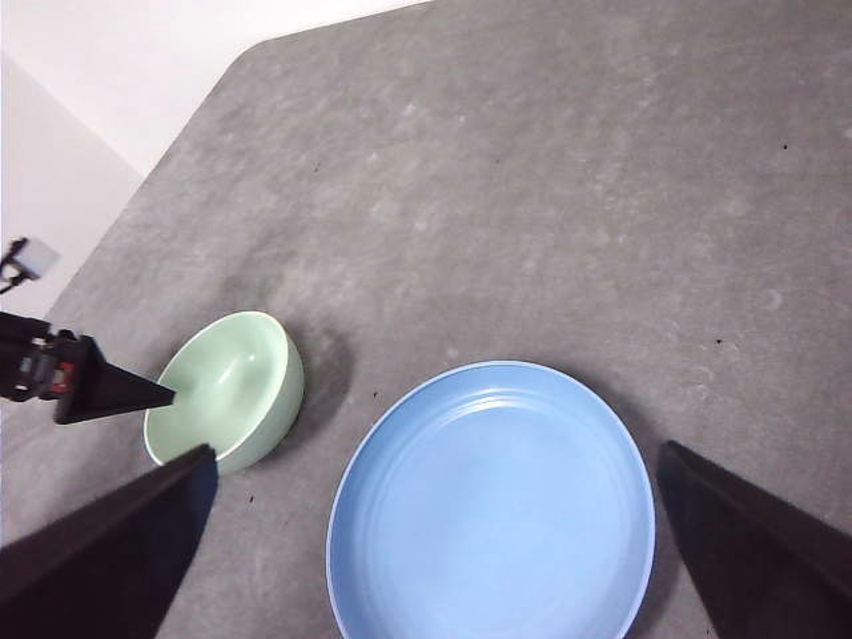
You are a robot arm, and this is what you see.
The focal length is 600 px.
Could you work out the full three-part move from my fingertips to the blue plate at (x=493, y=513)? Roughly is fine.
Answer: Right by 3 cm, down by 17 cm, forward by 19 cm
